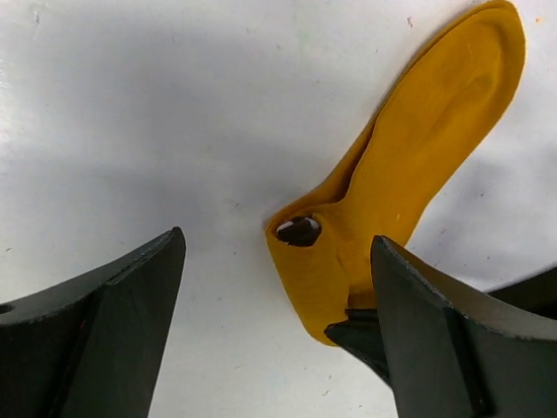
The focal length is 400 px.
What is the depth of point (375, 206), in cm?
23.8
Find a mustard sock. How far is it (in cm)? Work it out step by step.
Location: (457, 86)
Edges: (290, 300), (524, 35)
Apparent size = sqrt((524 - 290)^2 + (300 - 35)^2) = 354 px
True size: about 21.1 cm
Distance from the camera = focal length * true size / apparent size = 400 * 21.1 / 354 = 23.8 cm
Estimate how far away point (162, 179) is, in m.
0.177
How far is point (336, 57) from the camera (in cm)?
19.5
